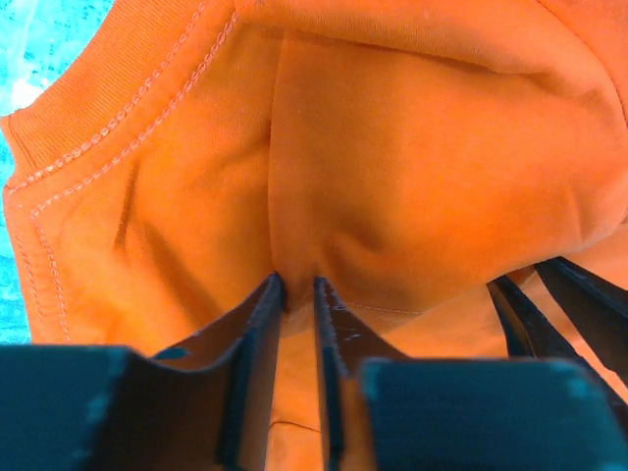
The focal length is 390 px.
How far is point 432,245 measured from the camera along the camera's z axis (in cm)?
14.7

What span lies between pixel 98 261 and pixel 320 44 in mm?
103

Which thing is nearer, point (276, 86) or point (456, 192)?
point (276, 86)

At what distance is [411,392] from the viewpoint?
0.032 metres

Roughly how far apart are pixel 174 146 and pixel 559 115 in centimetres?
13.6

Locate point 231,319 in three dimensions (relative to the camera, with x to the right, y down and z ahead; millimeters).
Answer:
(-21, 21, 98)

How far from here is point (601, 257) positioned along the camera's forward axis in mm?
180

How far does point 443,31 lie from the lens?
0.108 m

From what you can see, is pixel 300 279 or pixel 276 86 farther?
pixel 300 279

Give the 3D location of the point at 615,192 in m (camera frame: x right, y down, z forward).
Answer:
(0.121, -0.018, 0.152)

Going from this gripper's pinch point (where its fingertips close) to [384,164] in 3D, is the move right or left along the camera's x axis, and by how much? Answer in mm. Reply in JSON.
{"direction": "right", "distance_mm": 30}

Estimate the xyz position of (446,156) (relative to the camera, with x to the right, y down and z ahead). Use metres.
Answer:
(0.048, -0.029, 0.137)

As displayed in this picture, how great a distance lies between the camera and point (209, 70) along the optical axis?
11.3 centimetres

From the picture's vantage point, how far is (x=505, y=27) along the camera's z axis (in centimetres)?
11.1

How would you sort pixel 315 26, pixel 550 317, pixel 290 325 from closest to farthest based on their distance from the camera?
1. pixel 315 26
2. pixel 290 325
3. pixel 550 317

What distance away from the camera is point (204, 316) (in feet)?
0.505

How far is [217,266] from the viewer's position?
0.145 metres

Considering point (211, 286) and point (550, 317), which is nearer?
point (211, 286)

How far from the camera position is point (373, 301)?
0.152 m

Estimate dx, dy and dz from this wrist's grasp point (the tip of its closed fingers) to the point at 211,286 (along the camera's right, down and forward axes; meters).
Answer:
(-0.034, 0.001, 0.000)

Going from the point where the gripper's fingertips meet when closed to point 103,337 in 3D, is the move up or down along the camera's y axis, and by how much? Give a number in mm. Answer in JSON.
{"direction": "down", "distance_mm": 21}

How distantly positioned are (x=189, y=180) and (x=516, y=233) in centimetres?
12.2

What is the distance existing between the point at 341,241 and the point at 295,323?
0.041 m

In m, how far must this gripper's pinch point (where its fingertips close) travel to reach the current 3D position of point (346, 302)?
0.022

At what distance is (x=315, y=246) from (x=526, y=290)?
109 mm

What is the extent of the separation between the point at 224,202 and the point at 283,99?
4.0cm

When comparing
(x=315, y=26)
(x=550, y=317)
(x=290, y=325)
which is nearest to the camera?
(x=315, y=26)
